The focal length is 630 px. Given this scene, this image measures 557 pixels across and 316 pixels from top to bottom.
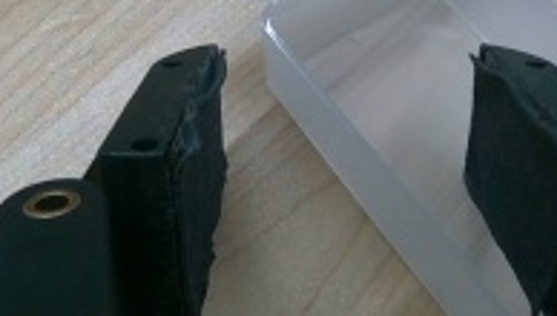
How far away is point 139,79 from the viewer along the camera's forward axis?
0.116 meters

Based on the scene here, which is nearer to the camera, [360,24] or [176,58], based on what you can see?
[176,58]

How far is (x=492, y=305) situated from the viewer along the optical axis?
90 mm

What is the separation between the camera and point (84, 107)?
11.4 centimetres

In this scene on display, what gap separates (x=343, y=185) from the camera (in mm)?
108

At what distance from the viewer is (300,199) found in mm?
107

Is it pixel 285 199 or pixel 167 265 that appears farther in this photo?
pixel 285 199

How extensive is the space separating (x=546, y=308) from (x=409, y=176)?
0.126 feet

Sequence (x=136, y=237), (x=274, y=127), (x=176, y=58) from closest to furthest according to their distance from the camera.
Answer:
(x=136, y=237)
(x=176, y=58)
(x=274, y=127)

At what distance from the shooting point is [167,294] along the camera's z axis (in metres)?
0.070

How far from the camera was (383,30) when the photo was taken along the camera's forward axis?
12.0 centimetres

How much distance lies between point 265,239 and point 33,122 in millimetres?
47

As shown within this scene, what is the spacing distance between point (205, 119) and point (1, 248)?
0.033 metres

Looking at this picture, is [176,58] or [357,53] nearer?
[176,58]

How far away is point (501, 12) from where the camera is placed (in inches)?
4.46

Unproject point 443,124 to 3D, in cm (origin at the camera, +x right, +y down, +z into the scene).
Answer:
(3.0, -0.6, 11.2)

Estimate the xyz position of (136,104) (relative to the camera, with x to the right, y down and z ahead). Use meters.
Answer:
(-0.017, -0.007, 0.078)

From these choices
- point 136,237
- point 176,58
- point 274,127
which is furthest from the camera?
point 274,127

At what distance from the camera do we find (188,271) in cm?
7.1

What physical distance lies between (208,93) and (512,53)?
0.043 metres

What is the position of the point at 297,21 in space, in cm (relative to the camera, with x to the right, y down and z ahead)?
(0.3, -2.4, 10.8)

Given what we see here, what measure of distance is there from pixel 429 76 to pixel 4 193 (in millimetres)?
78

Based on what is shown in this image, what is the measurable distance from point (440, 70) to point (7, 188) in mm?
80
